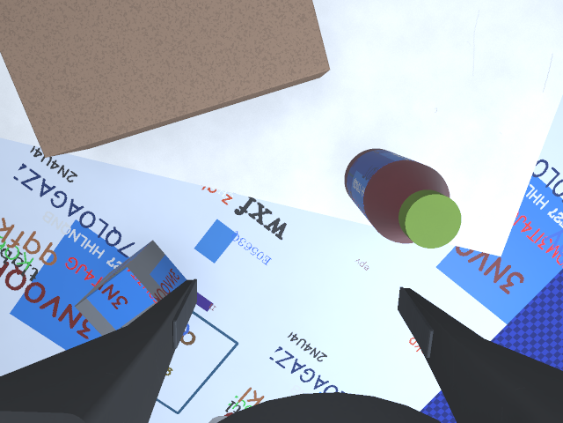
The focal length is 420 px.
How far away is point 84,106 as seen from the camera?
0.281 meters

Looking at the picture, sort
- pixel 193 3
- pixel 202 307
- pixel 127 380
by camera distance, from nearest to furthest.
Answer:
pixel 127 380
pixel 193 3
pixel 202 307

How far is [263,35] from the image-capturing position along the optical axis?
272mm

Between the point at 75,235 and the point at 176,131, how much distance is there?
13.2 centimetres

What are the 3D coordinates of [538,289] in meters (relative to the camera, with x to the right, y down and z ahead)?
(0.237, 0.072, 0.392)

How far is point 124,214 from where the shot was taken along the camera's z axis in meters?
0.374

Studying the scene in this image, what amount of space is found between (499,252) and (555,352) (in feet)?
4.053

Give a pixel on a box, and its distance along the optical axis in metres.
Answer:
[130, 289], 0.317 metres

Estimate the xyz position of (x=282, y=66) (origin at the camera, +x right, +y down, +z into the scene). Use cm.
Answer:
(0.1, -9.4, 27.6)

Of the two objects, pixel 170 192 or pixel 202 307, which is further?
pixel 202 307

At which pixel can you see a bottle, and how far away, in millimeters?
[403, 198], 242 millimeters

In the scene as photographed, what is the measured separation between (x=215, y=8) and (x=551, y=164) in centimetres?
30.3

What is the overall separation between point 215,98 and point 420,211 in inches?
5.90

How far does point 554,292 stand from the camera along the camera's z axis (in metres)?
1.292

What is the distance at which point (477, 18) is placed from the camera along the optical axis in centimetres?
33.7

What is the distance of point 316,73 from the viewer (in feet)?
0.911

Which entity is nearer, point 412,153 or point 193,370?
point 412,153

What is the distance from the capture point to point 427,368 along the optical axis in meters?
0.410

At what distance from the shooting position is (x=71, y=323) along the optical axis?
39.8 cm
